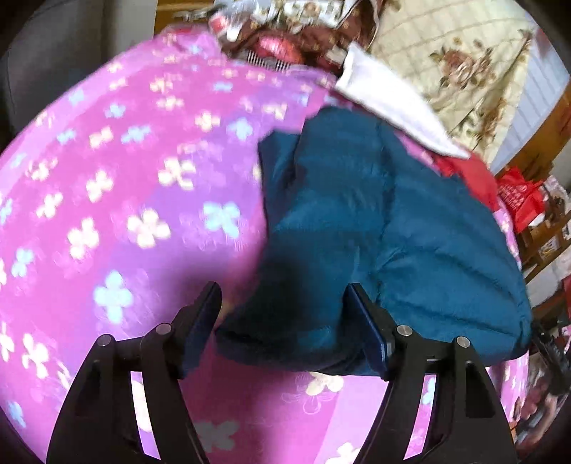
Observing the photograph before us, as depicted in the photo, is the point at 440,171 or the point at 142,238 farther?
the point at 440,171

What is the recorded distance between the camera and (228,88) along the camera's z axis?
13.08 inches

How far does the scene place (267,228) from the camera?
210mm

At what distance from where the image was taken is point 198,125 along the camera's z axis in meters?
0.26

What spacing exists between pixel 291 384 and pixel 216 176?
0.21 m

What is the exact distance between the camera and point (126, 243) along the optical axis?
0.16 m

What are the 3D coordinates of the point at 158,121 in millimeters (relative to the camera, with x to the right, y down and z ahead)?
(-173, -156, 242)

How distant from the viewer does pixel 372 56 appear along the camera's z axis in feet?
1.87

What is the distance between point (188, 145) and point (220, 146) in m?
0.04

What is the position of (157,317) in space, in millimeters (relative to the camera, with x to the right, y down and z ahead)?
(-97, 65, 142)

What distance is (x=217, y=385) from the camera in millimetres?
131

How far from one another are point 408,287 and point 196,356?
5.66 inches

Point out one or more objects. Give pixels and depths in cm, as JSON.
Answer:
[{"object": "white cloth", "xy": [393, 107], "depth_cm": 43.5}, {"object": "pink floral bedspread", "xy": [125, 214], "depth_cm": 17.1}, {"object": "teal puffer jacket", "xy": [375, 228], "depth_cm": 15.4}]

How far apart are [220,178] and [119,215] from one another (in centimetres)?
11.4

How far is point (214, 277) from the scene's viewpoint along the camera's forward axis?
6.80 inches

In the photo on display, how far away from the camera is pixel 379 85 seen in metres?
0.45

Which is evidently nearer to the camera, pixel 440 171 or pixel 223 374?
pixel 223 374

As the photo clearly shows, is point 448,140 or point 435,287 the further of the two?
point 448,140
